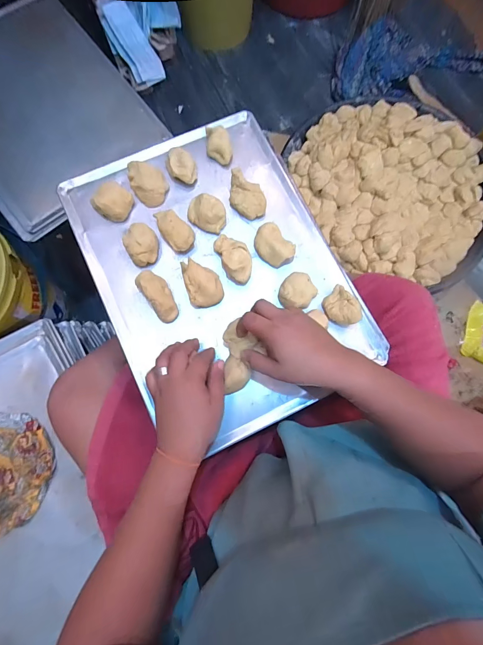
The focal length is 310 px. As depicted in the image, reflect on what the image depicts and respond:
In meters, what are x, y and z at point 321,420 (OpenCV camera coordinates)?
(0.126, 0.155, 0.480)

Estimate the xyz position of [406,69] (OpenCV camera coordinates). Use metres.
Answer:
(0.554, -0.844, 1.023)

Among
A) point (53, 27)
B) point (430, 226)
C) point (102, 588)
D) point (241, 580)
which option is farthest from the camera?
point (430, 226)

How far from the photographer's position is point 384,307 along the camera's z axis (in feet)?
1.693

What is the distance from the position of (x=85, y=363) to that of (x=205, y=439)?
10.77 inches

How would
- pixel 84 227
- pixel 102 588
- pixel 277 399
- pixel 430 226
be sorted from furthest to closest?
pixel 430 226
pixel 84 227
pixel 277 399
pixel 102 588

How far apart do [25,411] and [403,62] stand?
1450 millimetres

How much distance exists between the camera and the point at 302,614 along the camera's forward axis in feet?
0.632

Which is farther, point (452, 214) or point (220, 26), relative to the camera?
point (220, 26)

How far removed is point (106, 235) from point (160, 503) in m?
0.366

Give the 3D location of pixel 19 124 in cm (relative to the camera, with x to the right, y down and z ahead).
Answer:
(-42.9, -38.2, 60.6)

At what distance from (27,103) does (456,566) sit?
908 millimetres

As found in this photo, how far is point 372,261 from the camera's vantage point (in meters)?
0.737

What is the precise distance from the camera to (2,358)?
56.5 centimetres

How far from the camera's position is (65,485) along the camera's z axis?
1.730 feet

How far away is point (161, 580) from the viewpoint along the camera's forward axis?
316 millimetres

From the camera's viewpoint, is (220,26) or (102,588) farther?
(220,26)

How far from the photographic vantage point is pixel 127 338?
1.416 ft

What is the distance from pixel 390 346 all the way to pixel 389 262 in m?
0.338

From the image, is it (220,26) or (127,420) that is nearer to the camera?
(127,420)

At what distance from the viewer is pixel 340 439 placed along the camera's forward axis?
0.426 m

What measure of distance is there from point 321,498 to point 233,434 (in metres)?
0.134

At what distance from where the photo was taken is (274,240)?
0.438m
